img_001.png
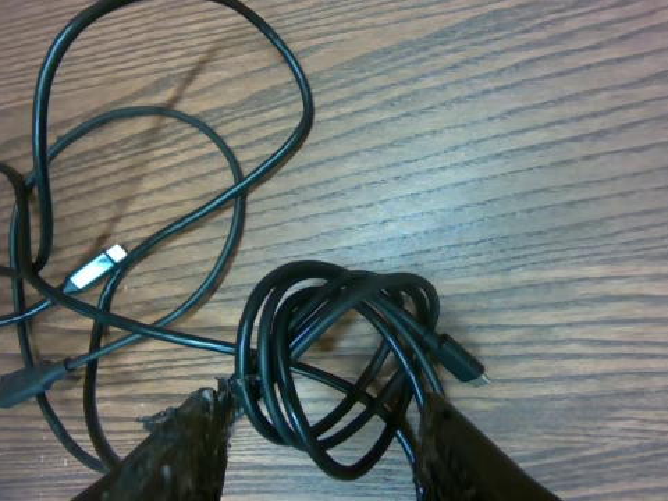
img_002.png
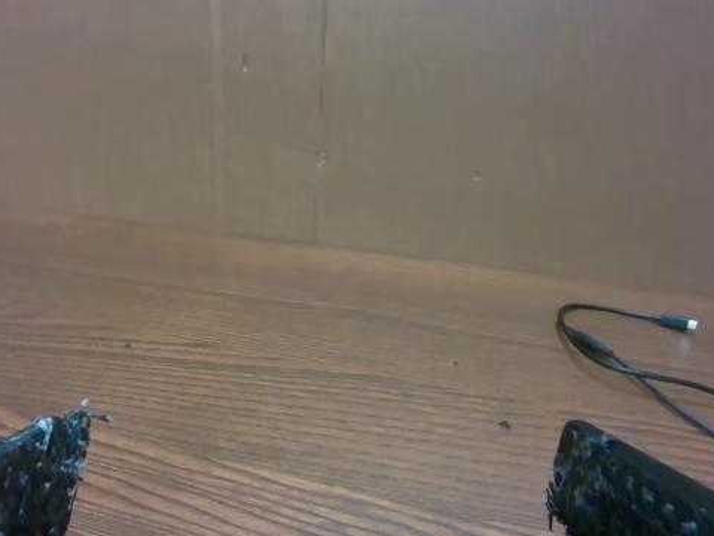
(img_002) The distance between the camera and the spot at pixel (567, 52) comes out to 51.7 centimeters.
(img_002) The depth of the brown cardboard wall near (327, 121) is 59.2 centimeters.
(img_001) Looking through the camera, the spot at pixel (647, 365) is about 18.1 centimeters away.
